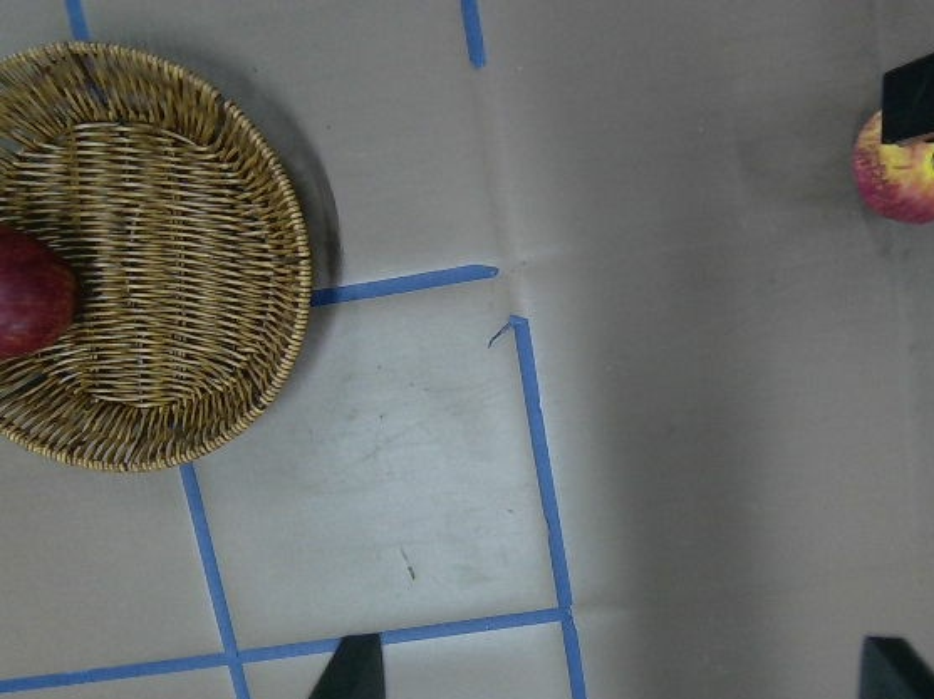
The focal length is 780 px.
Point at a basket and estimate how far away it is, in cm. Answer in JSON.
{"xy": [136, 171], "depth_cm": 47.8}
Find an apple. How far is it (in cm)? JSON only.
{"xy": [918, 183], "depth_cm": 42.4}
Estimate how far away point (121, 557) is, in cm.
53.6
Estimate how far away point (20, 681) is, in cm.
55.9
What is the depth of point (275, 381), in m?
0.47
